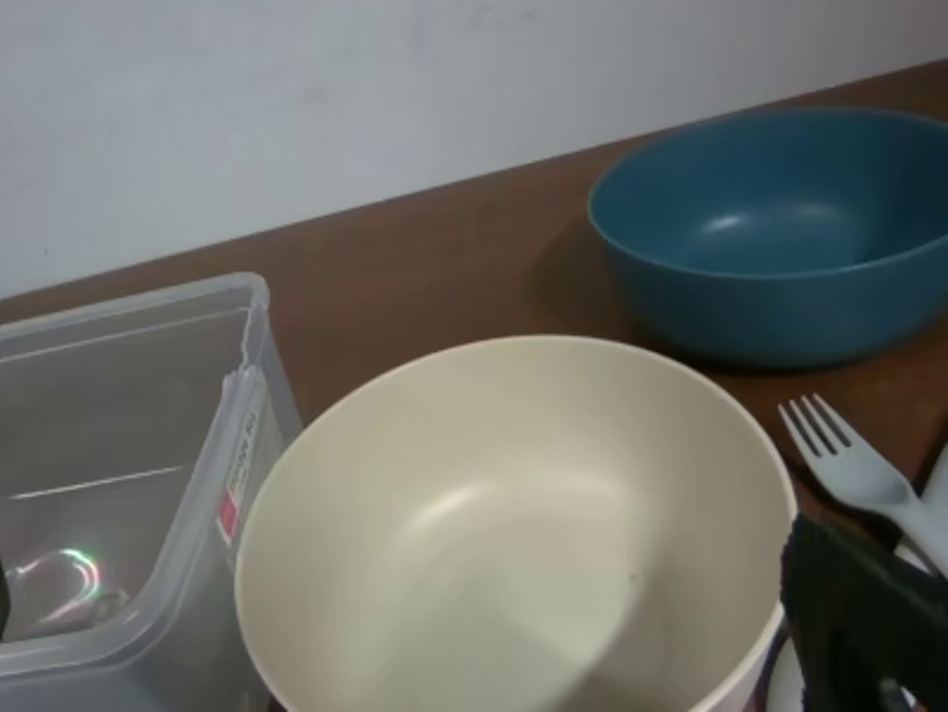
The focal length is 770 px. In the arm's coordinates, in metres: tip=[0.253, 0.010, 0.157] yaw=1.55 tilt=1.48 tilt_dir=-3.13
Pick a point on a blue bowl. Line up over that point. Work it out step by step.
Blue bowl: at (788, 218)
Going straight down, the gripper lands: below the image
Offset right in the image ≈ 0.192 m
Offset up in the image ≈ 0.326 m
Image right, in the arm's axes = (cos(yaw), sin(yaw)) = (cos(1.55), sin(1.55)) = (0.021, 1.000)
Image up, in the arm's axes = (-sin(yaw), cos(yaw)) = (-1.000, 0.021)
Move = offset right · image right + offset up · image up = 0.192 · (0.021, 1.000) + 0.326 · (-1.000, 0.021) = (-0.322, 0.199) m
New position = tip + move = (0.253, 0.010) + (-0.322, 0.199) = (-0.069, 0.209) m
Distance to move = √((-0.322)² + 0.199²) = 0.379 m
Lined up already (within 0.02 m)? 0.379 ≥ 0.02, so no
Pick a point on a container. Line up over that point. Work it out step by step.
Container: at (83, 426)
Going straight down, the gripper lands: below the image
Offset right in the image ≈ -0.196 m
Offset up in the image ≈ 0.239 m
Image right, in the arm's axes = (cos(yaw), sin(yaw)) = (cos(1.55), sin(1.55)) = (0.021, 1.000)
Image up, in the arm's axes = (-sin(yaw), cos(yaw)) = (-1.000, 0.021)
Move = offset right · image right + offset up · image up = -0.196 · (0.021, 1.000) + 0.239 · (-1.000, 0.021) = (-0.243, -0.191) m
New position = tip + move = (0.253, 0.010) + (-0.243, -0.191) = (0.010, -0.181) m
Distance to move = √((-0.243)² + (-0.191)²) = 0.309 m
Lined up already (within 0.02 m)? 0.309 ≥ 0.02, so no
